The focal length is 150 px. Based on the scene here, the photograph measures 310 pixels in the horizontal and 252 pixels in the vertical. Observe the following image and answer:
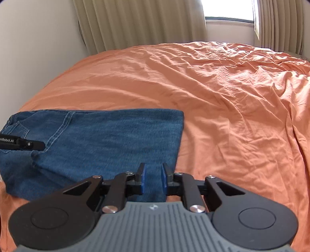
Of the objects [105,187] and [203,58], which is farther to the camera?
[203,58]

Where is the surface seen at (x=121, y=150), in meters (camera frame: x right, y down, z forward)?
(-0.054, 0.039, 0.234)

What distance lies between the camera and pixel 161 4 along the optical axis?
1044mm

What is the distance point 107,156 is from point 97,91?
24.8cm

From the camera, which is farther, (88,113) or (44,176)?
(88,113)

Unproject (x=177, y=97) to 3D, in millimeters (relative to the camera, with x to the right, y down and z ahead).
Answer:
(48, -60, 314)

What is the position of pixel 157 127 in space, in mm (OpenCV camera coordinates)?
(5, 4, 251)

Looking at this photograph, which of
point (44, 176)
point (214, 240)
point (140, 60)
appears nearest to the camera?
point (214, 240)

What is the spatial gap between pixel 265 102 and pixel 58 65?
1645 mm

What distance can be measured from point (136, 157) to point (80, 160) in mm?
101

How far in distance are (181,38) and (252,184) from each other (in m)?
1.455

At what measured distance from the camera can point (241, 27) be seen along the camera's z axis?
1075 mm

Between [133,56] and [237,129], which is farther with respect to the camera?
[133,56]

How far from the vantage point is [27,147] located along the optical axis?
19.8 cm

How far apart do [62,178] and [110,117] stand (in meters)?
0.156

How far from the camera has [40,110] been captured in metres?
0.393

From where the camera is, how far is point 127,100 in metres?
0.343

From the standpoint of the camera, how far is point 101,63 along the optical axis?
27.54 inches

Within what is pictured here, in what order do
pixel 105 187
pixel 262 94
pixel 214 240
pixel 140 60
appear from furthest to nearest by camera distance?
pixel 140 60 > pixel 262 94 > pixel 105 187 > pixel 214 240

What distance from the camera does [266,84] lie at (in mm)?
301

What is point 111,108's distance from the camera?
33.1 cm

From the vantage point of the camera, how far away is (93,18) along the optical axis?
4.157 feet

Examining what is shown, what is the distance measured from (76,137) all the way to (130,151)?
132 mm
